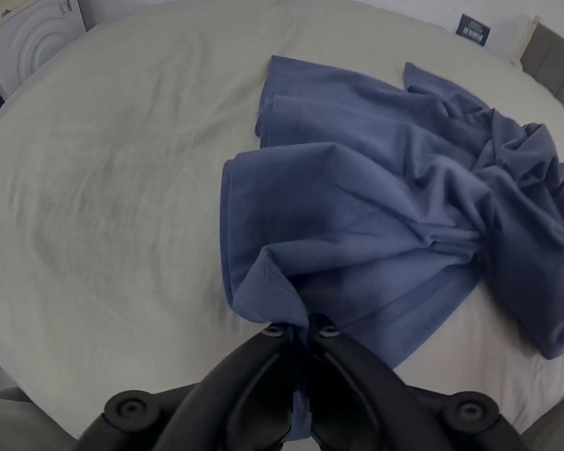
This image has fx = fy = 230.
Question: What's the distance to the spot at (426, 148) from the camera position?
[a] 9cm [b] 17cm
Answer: [b]

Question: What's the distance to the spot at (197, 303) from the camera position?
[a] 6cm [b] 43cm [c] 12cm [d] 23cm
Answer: [c]

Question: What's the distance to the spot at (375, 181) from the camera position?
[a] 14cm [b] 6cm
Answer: [a]

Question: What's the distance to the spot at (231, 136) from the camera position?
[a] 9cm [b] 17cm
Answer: [b]

